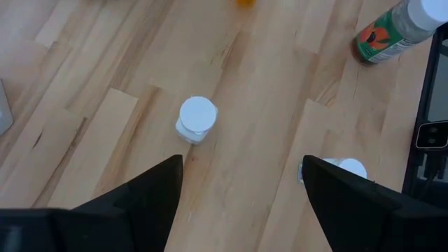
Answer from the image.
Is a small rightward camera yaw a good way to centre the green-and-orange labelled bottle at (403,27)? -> yes
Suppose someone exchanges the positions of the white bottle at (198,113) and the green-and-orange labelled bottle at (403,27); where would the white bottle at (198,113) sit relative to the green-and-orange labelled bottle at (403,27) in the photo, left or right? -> right
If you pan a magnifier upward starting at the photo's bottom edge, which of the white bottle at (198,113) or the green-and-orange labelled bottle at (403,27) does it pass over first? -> the white bottle
